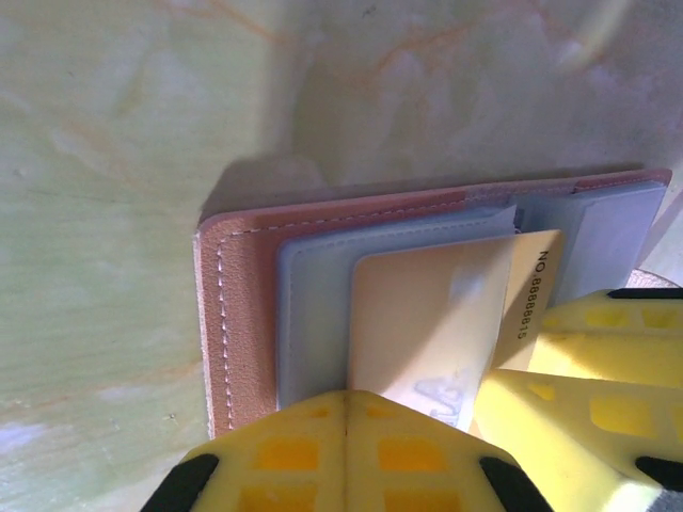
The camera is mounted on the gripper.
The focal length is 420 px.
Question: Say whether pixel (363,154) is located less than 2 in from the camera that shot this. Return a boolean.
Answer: false

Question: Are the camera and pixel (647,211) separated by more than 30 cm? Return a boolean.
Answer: false

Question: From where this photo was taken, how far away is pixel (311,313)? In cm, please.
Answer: Around 7.8 cm.

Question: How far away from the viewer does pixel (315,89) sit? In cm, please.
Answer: I'd say 6.8 cm.

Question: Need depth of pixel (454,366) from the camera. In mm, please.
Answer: It's roughly 101 mm from the lens.

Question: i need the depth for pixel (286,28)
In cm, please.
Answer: Pixel (286,28) sits about 6.2 cm away.

